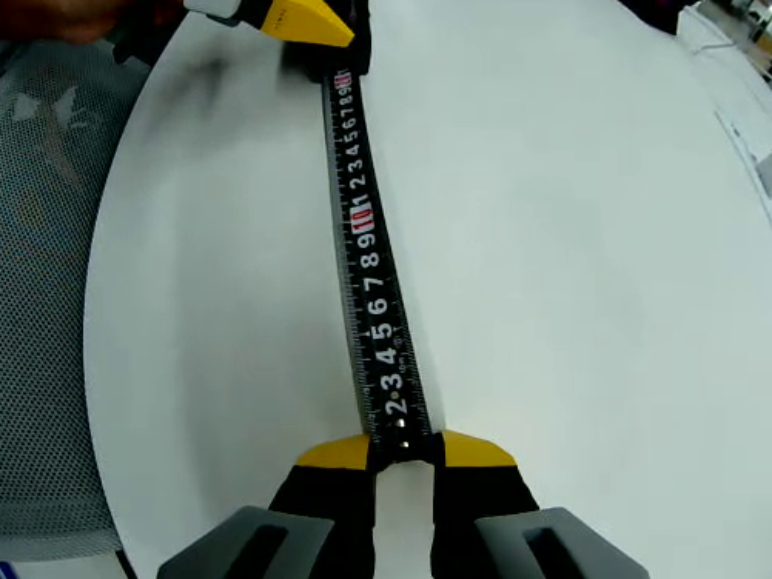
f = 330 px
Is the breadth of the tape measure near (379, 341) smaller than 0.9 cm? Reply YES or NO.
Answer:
NO
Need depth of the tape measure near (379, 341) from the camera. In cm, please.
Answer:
11.4
